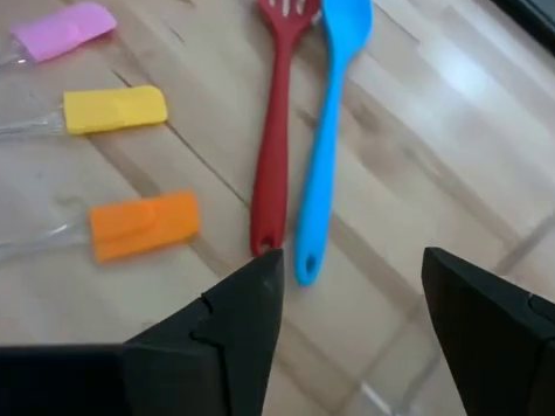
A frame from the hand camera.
Suppose the image is rotated 180 degrees. Which of the red slotted spoon at (266,219) or the blue spoon at (349,29) would end up nearer the top edge?
the red slotted spoon
If the robot must leave behind whichever item appears nearer the top of the photo, which of the red slotted spoon at (266,219) or the blue spoon at (349,29) does it take?
the red slotted spoon
